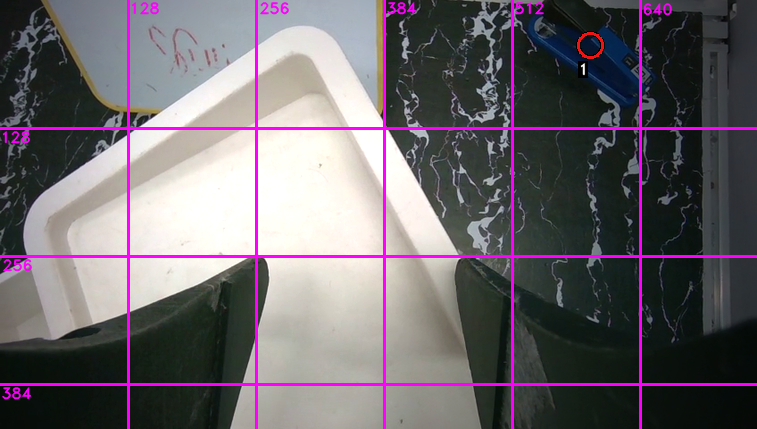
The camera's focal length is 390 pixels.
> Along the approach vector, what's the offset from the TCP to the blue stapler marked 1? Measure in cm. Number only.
32.2
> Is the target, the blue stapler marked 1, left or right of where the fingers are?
right
